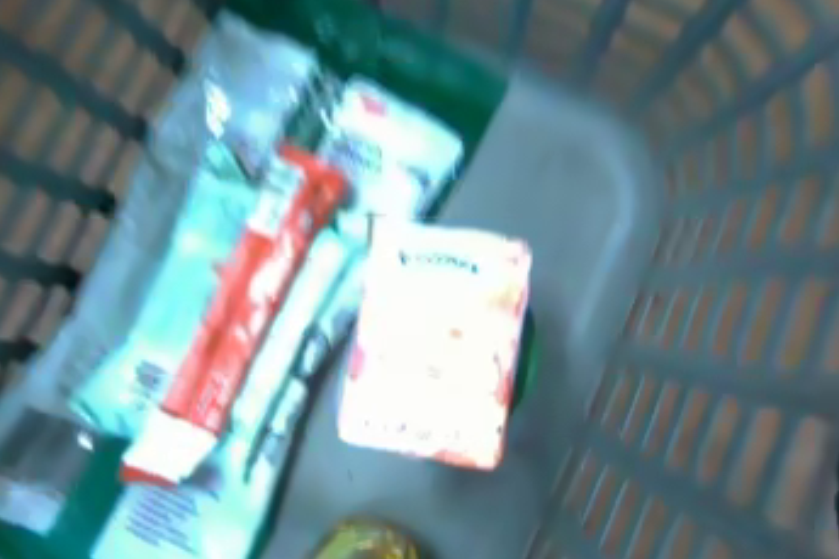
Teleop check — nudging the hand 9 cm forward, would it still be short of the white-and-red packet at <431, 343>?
yep
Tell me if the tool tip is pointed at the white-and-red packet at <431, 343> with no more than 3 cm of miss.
nope
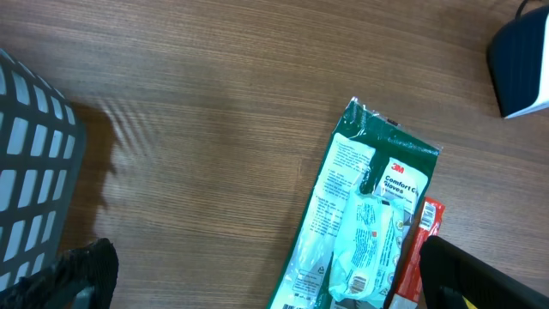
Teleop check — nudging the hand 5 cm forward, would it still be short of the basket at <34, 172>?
yep
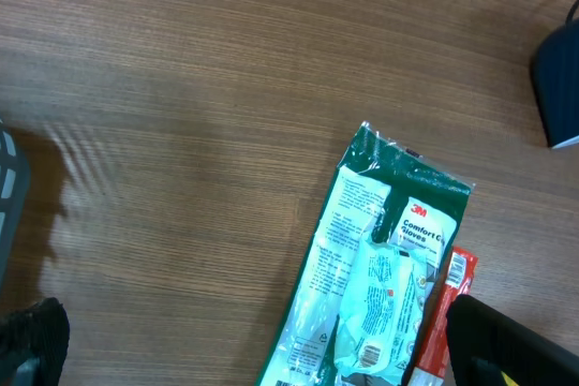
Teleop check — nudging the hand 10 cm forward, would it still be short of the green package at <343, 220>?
yep
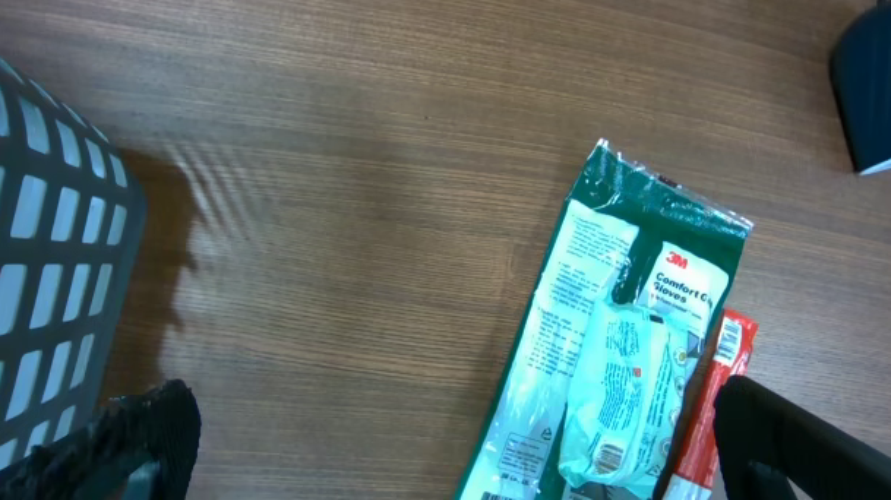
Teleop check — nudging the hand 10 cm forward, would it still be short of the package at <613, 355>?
yep
